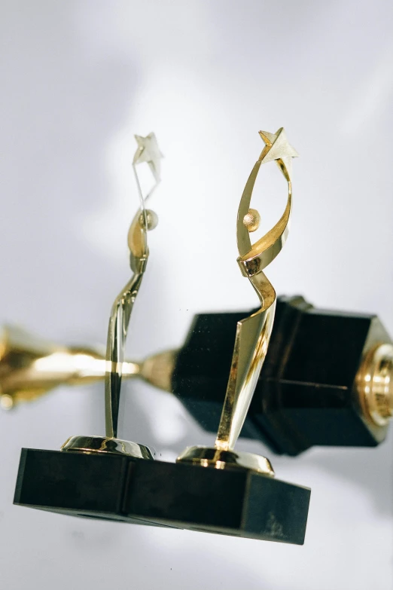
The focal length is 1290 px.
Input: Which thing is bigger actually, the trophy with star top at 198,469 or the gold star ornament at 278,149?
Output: trophy with star top
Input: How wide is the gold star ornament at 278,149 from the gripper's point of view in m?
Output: 0.021
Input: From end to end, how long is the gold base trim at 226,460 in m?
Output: 0.053
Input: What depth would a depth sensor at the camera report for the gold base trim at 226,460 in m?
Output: 0.736
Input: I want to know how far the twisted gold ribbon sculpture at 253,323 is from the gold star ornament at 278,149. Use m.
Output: 0.110
